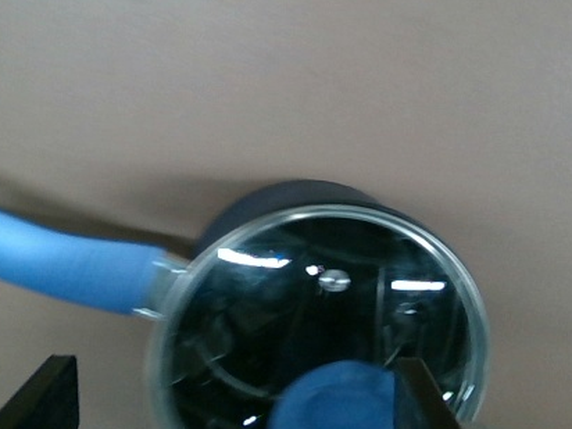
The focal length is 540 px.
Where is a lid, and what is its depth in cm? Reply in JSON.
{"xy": [315, 286], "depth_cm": 26.0}
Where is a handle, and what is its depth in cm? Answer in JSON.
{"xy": [106, 275], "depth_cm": 25.6}
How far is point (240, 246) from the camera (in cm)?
25.5
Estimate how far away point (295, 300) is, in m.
0.260
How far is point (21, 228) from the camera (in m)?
0.245
